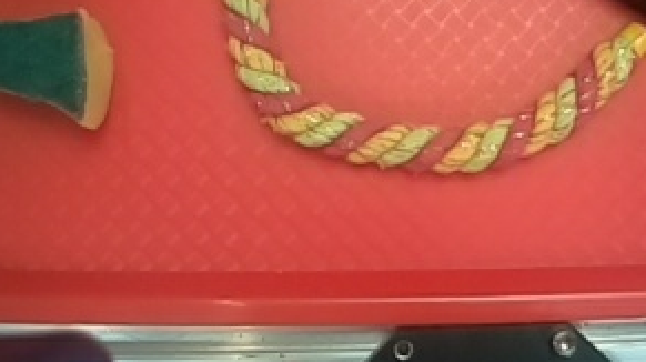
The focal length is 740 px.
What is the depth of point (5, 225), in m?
0.283
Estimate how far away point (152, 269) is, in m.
0.281
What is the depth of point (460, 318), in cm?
26.6
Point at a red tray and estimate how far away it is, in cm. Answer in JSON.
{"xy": [394, 207], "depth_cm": 28.4}
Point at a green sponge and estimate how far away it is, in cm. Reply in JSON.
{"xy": [38, 67], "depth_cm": 26.8}
